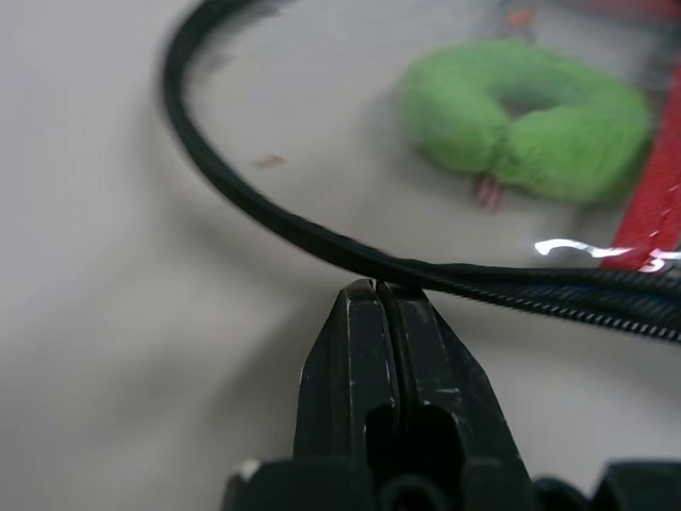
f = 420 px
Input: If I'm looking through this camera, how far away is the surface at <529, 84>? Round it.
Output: About 12 centimeters from the camera.
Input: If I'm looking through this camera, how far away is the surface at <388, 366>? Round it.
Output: About 6 centimeters from the camera.
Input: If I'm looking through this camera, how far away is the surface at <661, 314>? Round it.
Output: About 7 centimeters from the camera.
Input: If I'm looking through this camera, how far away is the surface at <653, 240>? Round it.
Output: About 9 centimeters from the camera.
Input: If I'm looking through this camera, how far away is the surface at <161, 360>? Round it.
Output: About 10 centimeters from the camera.
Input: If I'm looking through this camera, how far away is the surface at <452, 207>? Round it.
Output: About 11 centimeters from the camera.
